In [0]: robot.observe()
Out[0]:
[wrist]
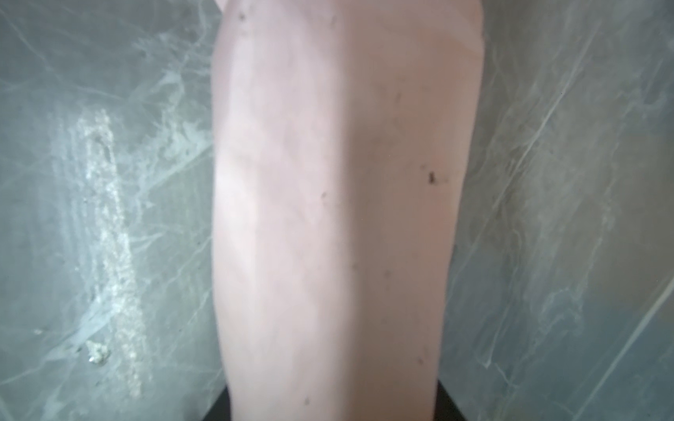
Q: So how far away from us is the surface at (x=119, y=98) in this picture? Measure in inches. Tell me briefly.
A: 3.2 in from the camera.
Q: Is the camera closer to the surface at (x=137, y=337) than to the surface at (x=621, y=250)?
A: yes
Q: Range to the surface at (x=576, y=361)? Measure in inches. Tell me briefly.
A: 5.4 in, roughly.
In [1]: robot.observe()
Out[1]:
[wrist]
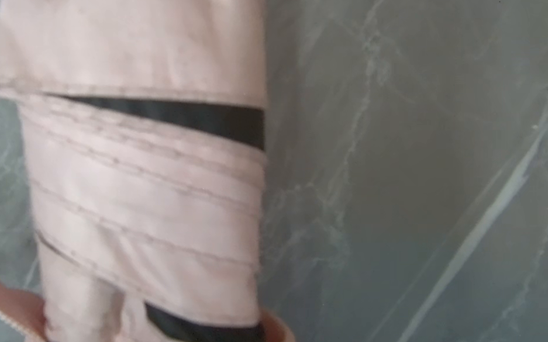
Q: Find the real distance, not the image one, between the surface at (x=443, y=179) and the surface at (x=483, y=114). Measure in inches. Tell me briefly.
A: 0.9 in
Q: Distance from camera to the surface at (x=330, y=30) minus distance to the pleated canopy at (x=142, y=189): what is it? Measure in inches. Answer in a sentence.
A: The surface at (x=330, y=30) is farther by 2.4 in.
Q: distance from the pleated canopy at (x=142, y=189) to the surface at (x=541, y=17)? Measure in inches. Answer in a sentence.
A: They're about 5.8 in apart.
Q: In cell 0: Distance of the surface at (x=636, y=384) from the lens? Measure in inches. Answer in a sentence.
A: Its depth is about 5.9 in.
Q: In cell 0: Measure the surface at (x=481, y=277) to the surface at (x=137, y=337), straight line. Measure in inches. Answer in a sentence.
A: The distance is about 5.3 in.
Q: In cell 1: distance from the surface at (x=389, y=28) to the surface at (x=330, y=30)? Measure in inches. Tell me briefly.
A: Estimated: 0.8 in.
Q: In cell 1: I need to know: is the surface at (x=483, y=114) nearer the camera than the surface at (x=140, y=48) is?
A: no
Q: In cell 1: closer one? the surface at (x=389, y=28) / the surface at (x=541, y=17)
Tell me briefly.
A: the surface at (x=389, y=28)
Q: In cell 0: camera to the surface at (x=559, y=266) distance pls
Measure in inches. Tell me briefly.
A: Looks like 5.0 in.
